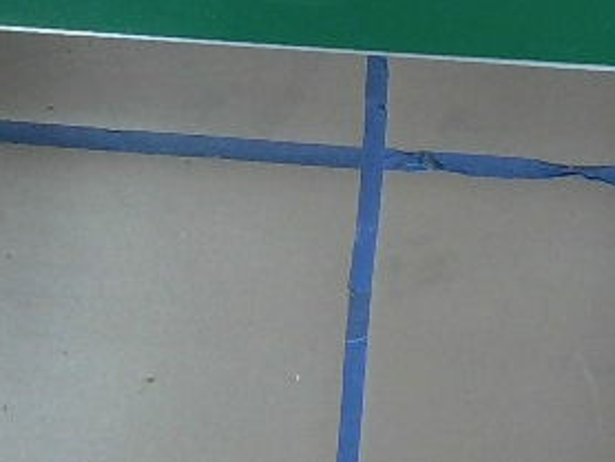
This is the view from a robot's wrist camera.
### What's the depth of the surface at x=167, y=370 in this frame?
(1) 8.8 inches (2) 19.0 inches (3) 1.9 inches (4) 4.1 inches
2

### Distance from the surface at x=167, y=370 to the surface at x=89, y=182?
(1) 10.4 inches (2) 7.3 inches (3) 5.2 inches (4) 3.7 inches
4

### Camera-to-surface at x=492, y=456 range?
(1) 38.8 inches (2) 4.7 inches (3) 9.5 inches (4) 19.2 inches
4

### Please verify whether the lens is less than 20 inches from the surface at x=339, y=25.
(1) No (2) Yes
2

